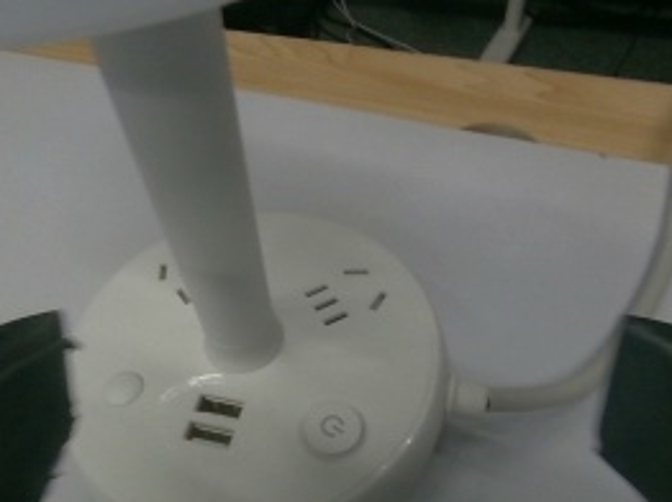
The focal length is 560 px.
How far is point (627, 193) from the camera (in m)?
0.228
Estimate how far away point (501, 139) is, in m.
0.258
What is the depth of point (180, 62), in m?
0.094
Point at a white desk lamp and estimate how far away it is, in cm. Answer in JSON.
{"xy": [262, 413], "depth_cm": 15.2}
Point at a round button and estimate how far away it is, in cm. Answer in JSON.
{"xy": [334, 421], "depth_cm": 14.7}
